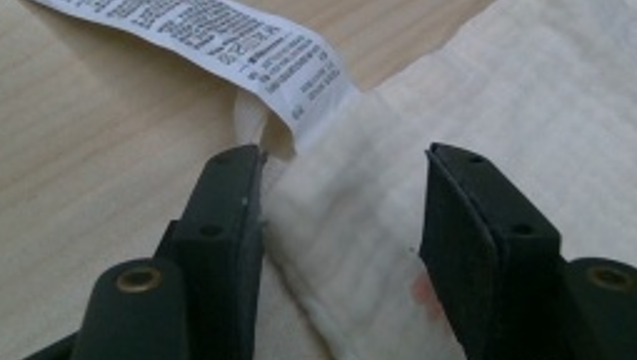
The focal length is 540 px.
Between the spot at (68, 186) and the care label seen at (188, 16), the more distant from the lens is the care label seen at (188, 16).
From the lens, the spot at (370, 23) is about fifteen centimetres away.
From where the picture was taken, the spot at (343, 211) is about twelve centimetres away.
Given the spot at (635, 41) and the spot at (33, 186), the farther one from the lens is the spot at (635, 41).
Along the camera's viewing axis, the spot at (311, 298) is eleven centimetres out.
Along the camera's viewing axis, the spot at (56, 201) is eleven centimetres out.
